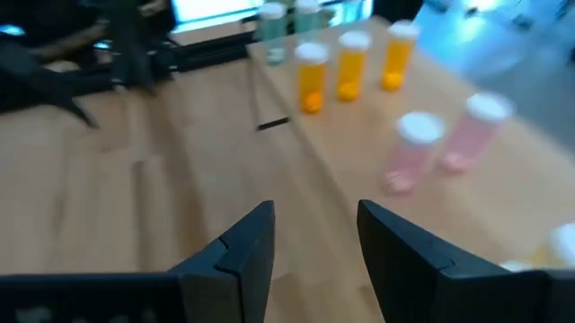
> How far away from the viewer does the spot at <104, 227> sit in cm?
roughly 37.0 centimeters
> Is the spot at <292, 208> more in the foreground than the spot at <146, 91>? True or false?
true
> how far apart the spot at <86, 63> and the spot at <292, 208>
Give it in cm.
roughly 27.2 centimeters
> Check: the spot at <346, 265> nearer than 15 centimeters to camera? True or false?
false
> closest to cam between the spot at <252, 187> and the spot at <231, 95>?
the spot at <252, 187>
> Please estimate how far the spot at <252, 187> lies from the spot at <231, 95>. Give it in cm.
roughly 21.8 centimeters
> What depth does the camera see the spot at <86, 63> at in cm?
roughly 26.7 centimeters
